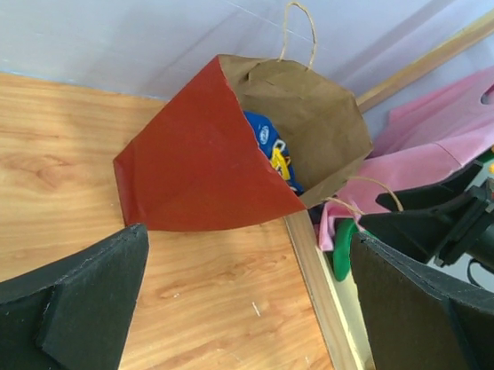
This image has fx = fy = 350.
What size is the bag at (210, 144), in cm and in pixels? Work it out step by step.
Actual span ≈ 40.1 cm
Edge pixels: (114, 162), (361, 116)
Span in the image = √((361 − 114)² + (162 − 116)²) = 251 px
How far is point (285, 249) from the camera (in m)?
0.71
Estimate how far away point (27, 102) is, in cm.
47.9
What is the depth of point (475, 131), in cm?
45.2
